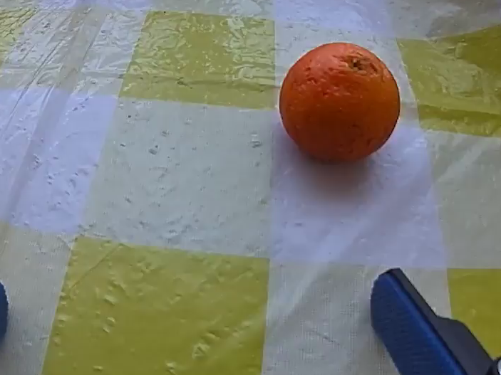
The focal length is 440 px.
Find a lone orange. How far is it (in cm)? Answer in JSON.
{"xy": [338, 102], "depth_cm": 12.2}
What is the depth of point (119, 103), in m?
0.159
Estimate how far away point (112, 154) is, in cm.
14.5
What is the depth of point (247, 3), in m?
0.196
